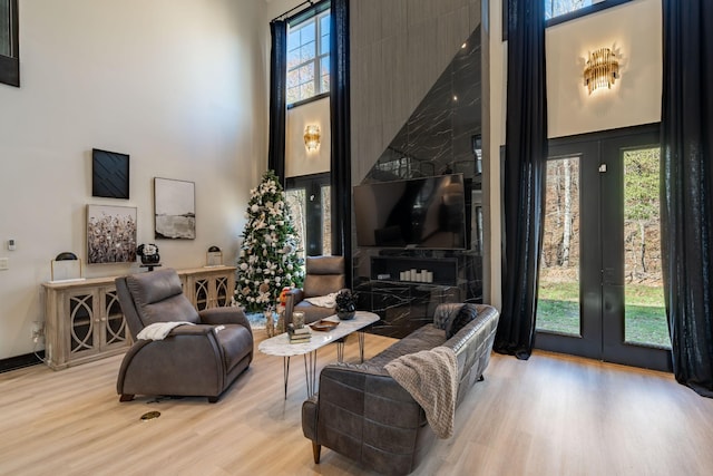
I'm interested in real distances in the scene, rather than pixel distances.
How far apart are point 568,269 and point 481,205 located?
120 cm

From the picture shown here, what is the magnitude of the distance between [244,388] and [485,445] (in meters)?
2.10

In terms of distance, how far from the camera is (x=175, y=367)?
286cm

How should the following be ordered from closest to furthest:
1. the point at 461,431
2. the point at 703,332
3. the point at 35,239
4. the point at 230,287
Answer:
the point at 461,431 < the point at 703,332 < the point at 35,239 < the point at 230,287

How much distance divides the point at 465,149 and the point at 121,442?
171 inches

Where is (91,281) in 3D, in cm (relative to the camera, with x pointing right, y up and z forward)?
(-310, -51, 399)

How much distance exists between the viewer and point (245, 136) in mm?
6504

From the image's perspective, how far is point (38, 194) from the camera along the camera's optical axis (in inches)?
157

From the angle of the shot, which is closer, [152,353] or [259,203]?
[152,353]

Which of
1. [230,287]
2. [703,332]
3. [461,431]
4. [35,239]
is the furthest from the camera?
[230,287]

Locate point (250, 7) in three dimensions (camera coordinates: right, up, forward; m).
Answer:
(-2.06, 4.46, 6.58)

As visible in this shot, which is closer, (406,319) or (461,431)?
(461,431)

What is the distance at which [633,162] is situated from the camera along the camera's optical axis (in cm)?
352

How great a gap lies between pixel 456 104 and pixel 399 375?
3.68 metres

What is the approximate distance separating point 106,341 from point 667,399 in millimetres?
5744

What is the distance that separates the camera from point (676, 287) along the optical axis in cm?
319

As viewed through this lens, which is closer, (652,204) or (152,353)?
(152,353)

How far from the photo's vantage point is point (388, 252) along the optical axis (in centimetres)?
496

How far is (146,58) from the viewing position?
500cm

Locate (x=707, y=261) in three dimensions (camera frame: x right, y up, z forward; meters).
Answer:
(3.18, -0.21, 3.07)

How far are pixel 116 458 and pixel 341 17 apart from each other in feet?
20.5

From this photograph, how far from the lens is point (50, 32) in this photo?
4105 millimetres

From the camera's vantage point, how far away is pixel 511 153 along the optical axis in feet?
13.3
